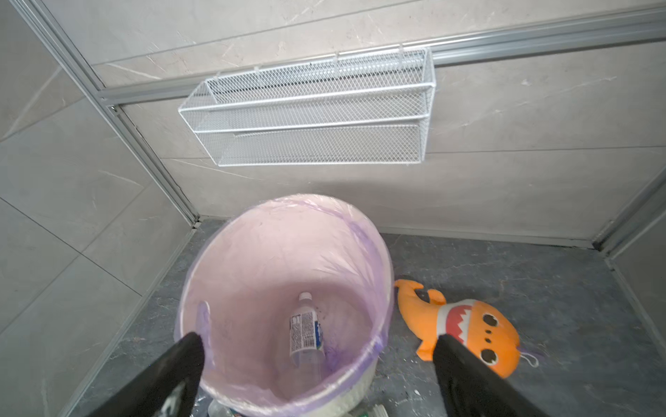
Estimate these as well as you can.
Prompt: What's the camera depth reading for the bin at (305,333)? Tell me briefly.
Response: Estimated at 0.462 meters.

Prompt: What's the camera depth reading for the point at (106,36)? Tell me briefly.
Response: Estimated at 0.478 meters.

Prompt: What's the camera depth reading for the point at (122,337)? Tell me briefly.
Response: Estimated at 0.581 meters.

